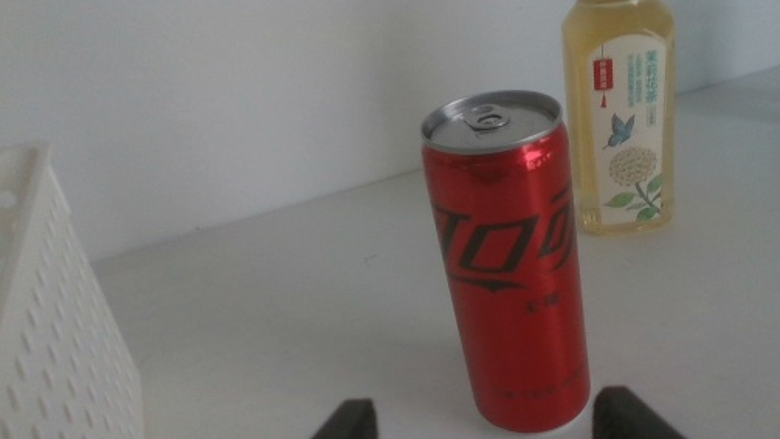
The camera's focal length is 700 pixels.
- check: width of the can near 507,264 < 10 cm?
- Yes
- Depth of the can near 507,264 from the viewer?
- About 25.5 cm
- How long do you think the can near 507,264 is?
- About 14.8 cm
